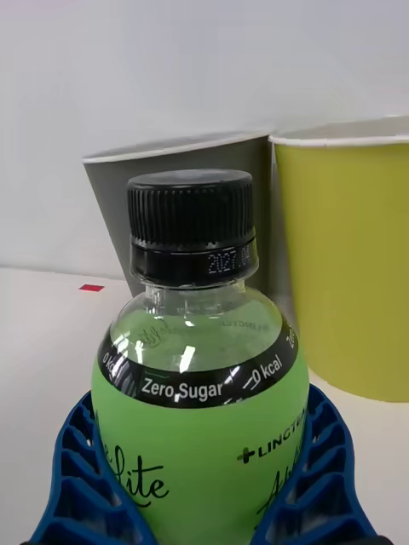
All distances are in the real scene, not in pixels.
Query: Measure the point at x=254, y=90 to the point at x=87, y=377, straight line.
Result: approx. 38.5 cm
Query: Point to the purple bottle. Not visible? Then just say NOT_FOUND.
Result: NOT_FOUND
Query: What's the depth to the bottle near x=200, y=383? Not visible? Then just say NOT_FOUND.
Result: approx. 8.5 cm
